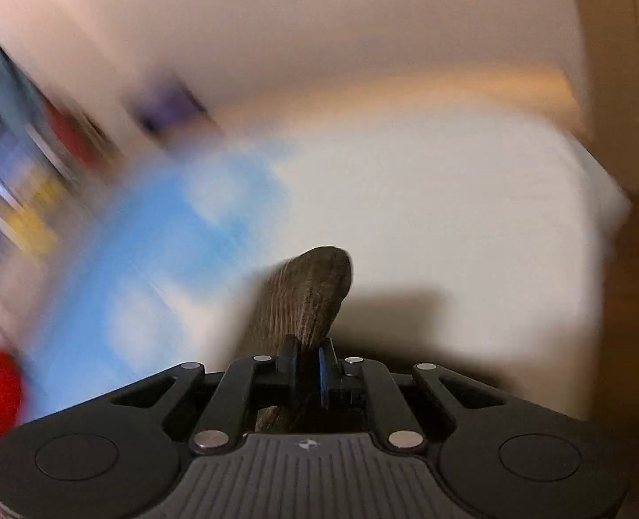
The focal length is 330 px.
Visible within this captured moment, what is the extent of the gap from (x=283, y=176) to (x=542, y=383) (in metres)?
0.463

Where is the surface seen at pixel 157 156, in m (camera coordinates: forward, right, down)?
(1.035, -0.573, -0.371)

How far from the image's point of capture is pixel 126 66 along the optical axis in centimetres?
103.1

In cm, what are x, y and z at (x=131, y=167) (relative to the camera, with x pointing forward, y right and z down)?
(122.7, -80.9, -40.2)

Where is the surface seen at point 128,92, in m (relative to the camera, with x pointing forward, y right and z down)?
(1.122, -0.818, -0.731)

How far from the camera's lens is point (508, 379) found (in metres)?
0.205

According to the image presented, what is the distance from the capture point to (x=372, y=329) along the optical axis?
29.2cm

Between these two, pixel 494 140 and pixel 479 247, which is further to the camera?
pixel 494 140

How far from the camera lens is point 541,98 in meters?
0.326

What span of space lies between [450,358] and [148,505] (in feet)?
0.808

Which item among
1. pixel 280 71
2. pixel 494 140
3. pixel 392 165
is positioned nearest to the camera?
pixel 494 140

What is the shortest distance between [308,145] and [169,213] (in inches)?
15.19

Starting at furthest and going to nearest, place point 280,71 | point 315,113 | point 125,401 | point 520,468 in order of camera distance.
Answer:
point 280,71
point 315,113
point 125,401
point 520,468

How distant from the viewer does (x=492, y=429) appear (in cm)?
5.5

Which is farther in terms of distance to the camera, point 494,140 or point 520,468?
point 494,140

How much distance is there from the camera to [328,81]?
2.933 feet

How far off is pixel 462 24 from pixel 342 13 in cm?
30.8

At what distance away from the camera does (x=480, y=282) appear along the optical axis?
262mm

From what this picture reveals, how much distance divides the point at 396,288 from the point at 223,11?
0.970 meters

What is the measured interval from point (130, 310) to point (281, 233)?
36.3 centimetres

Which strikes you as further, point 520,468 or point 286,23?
point 286,23

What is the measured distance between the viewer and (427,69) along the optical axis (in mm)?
741

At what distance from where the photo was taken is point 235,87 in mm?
1024
